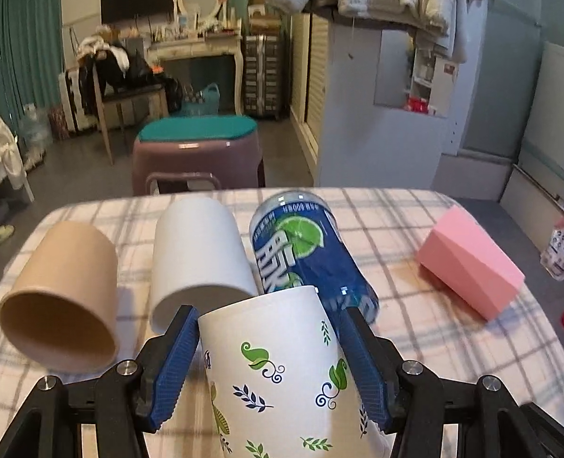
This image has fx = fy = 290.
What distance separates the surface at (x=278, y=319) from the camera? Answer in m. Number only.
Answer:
0.10
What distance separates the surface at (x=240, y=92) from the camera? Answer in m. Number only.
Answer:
2.05
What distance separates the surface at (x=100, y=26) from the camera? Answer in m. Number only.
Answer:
1.65
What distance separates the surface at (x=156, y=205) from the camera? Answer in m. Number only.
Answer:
0.32
